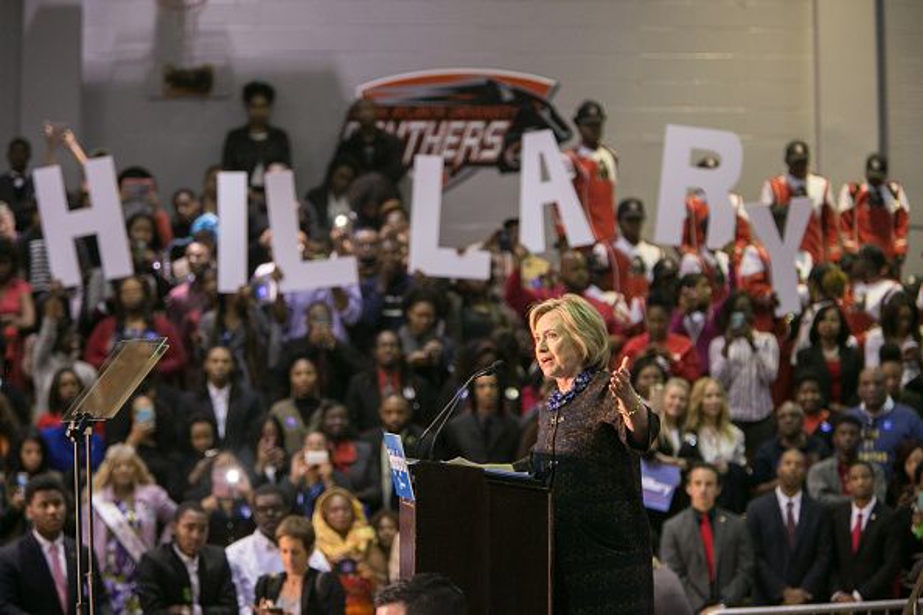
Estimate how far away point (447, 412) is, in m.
8.74
